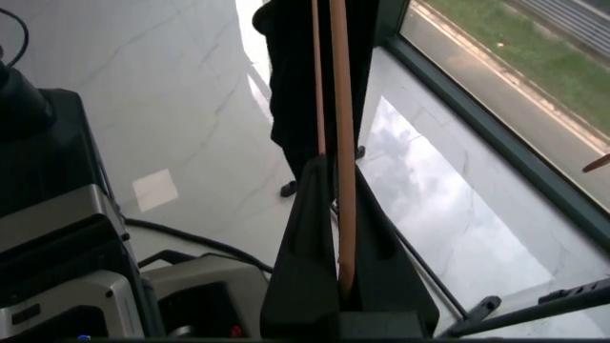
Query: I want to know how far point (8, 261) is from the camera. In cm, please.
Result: 33.2 cm
